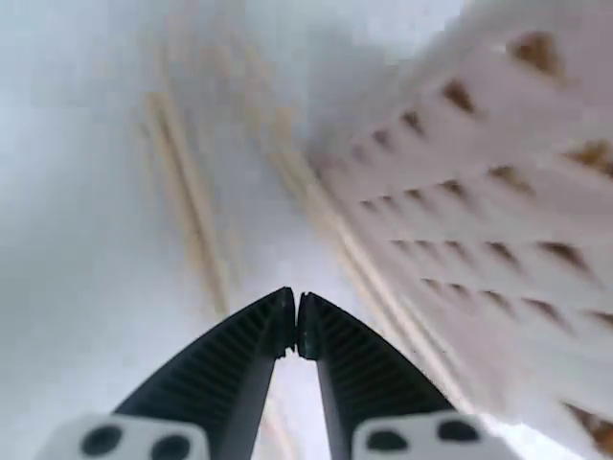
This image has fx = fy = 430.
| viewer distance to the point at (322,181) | 6.4 inches |
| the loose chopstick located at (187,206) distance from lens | 6.0 inches |
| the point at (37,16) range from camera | 5.4 inches |
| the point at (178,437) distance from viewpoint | 2.9 inches |
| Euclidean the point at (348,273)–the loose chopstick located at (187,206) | 2.5 inches |
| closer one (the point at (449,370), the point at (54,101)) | The point at (54,101) |
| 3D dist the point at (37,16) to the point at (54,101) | 1.1 inches |
